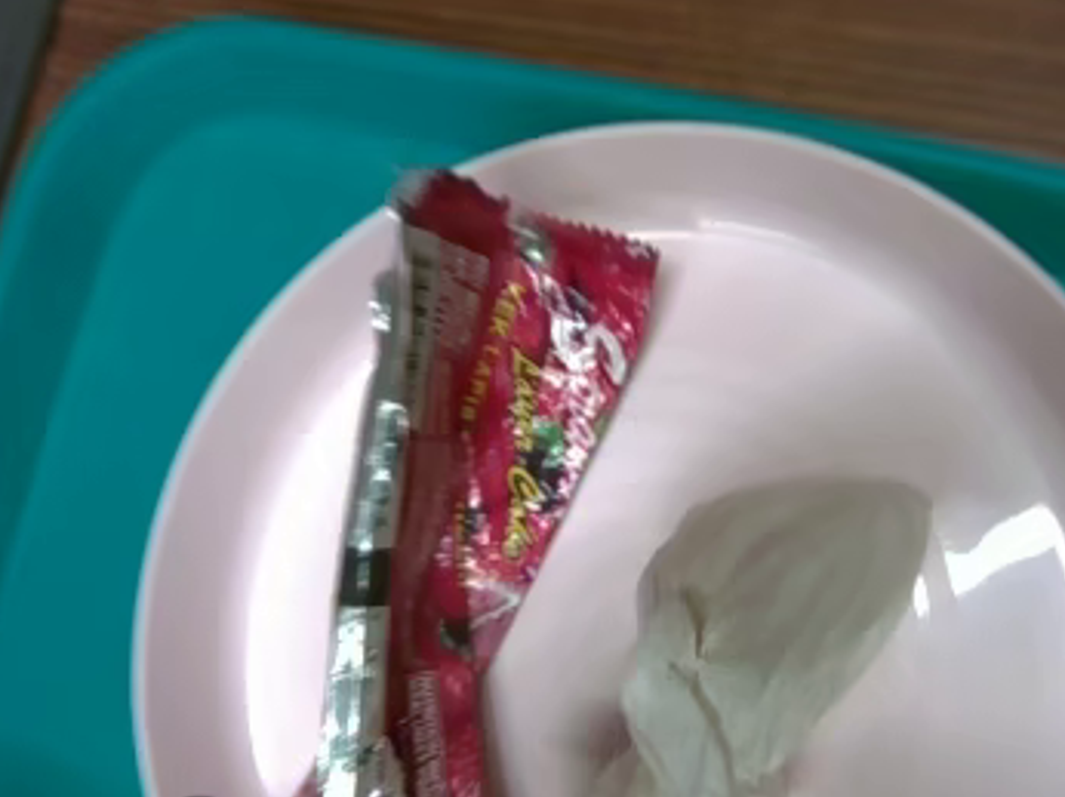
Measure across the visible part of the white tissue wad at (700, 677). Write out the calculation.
Physical size ~ 3.5 cm
Opposite edges: (638, 640), (807, 741)
Size in pixels = sqrt((807 - 638)**2 + (741 - 640)**2) = 197 px
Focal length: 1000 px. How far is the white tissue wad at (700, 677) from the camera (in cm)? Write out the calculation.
Distance from the camera = focal length * physical size / size in pixels = 1000 * 3.5 / 197 = 17.8 cm
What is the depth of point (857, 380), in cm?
17.6
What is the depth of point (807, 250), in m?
0.176
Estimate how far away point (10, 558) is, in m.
0.220
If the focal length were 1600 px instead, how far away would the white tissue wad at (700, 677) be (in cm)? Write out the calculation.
Distance from the camera = focal length * physical size / size in pixels = 1600 * 3.5 / 197 = 28.4 cm
